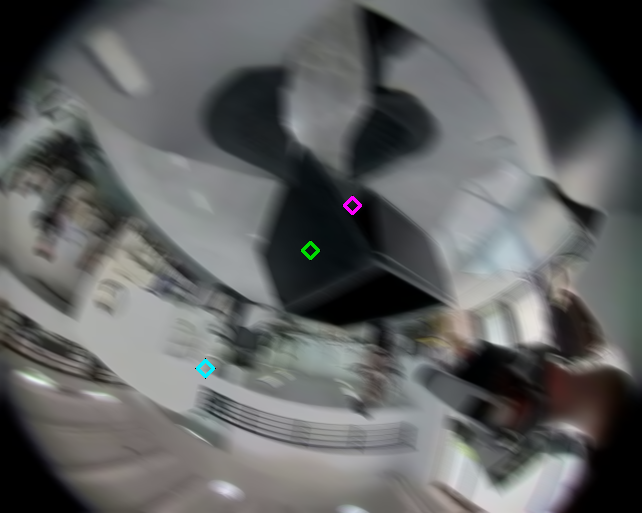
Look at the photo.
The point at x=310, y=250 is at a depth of 153mm.
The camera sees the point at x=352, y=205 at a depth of 179mm.
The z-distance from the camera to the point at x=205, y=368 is 3136mm.
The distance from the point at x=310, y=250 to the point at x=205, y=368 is 5480mm.
